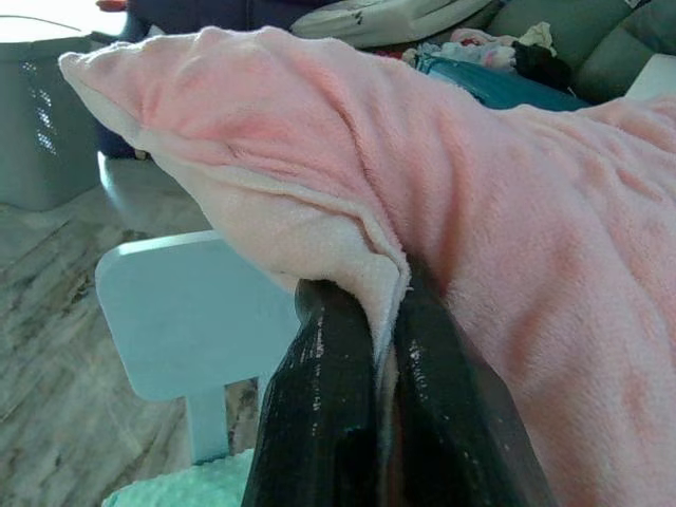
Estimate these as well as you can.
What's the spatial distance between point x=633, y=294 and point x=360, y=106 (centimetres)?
7.3cm
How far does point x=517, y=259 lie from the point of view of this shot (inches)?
3.5in
